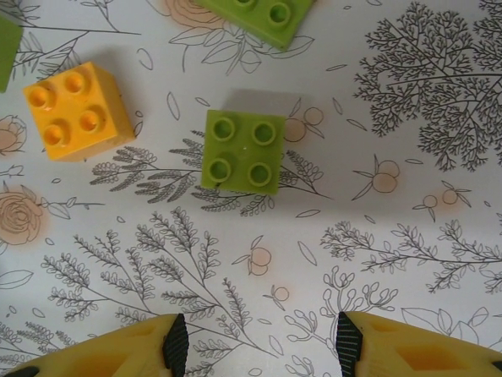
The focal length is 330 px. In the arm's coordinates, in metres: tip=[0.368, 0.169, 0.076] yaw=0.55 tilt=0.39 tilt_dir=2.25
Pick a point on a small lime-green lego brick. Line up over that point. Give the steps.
Small lime-green lego brick: pixel (274, 20)
Going straight down, the gripper lands at: (268, 271)
Offset right in the picture ~ 0.005 m
Offset up in the picture ~ 0.108 m
Picture right, in the arm's axes = (cos(yaw), sin(yaw)) = (cos(0.55), sin(0.55)) = (0.853, 0.523)
Picture up, in the arm's axes = (-sin(yaw), cos(yaw)) = (-0.523, 0.853)
Move = offset right * picture right + offset up * picture up = 0.005 * (0.853, 0.523) + 0.108 * (-0.523, 0.853) = (-0.052, 0.095) m
New position = tip + move = (0.368, 0.169) + (-0.052, 0.095) = (0.316, 0.264) m
Length of the move = sqrt((-0.052)**2 + 0.095**2) = 0.108 m
Lined up already (within 0.02 m)? 0.108 >= 0.02, so no
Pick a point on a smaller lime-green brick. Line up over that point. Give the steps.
Smaller lime-green brick: pixel (243, 141)
Going straight down, the gripper lands at: (268, 271)
Offset right in the picture ~ -0.008 m
Offset up in the picture ~ 0.058 m
Picture right, in the arm's axes = (cos(yaw), sin(yaw)) = (cos(0.55), sin(0.55)) = (0.853, 0.523)
Picture up, in the arm's axes = (-sin(yaw), cos(yaw)) = (-0.523, 0.853)
Move = offset right * picture right + offset up * picture up = -0.008 * (0.853, 0.523) + 0.058 * (-0.523, 0.853) = (-0.037, 0.045) m
New position = tip + move = (0.368, 0.169) + (-0.037, 0.045) = (0.331, 0.214) m
Length of the move = sqrt((-0.037)**2 + 0.045**2) = 0.058 m
Lined up already (within 0.02 m)? 0.058 >= 0.02, so no
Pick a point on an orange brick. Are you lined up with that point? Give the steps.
Orange brick: pixel (76, 107)
Going straight down, the gripper lands at: (268, 271)
Offset right in the picture ~ -0.076 m
Offset up in the picture ~ 0.073 m
Picture right, in the arm's axes = (cos(yaw), sin(yaw)) = (cos(0.55), sin(0.55)) = (0.853, 0.523)
Picture up, in the arm's axes = (-sin(yaw), cos(yaw)) = (-0.523, 0.853)
Move = offset right * picture right + offset up * picture up = -0.076 * (0.853, 0.523) + 0.073 * (-0.523, 0.853) = (-0.103, 0.023) m
New position = tip + move = (0.368, 0.169) + (-0.103, 0.023) = (0.265, 0.192) m
Length of the move = sqrt((-0.103)**2 + 0.023**2) = 0.106 m
Lined up (within 0.02 m)? 0.106 >= 0.02, so no
